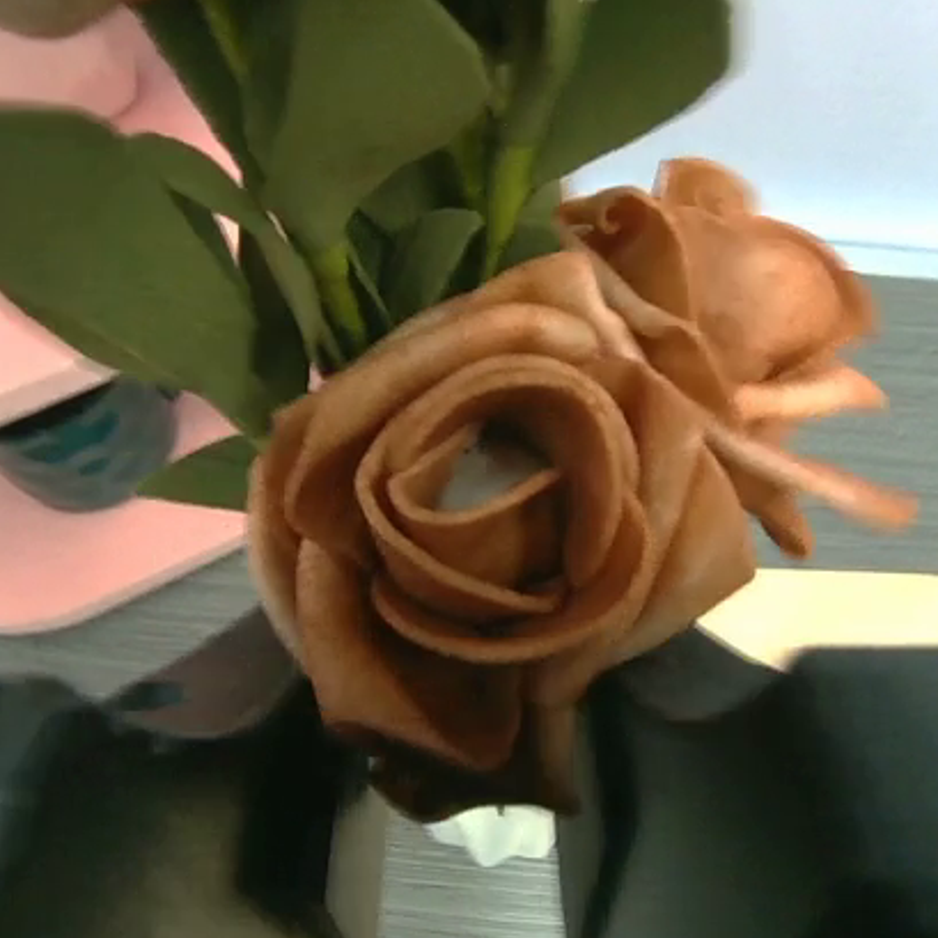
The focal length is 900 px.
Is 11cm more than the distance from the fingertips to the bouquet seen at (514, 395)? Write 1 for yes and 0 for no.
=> 1
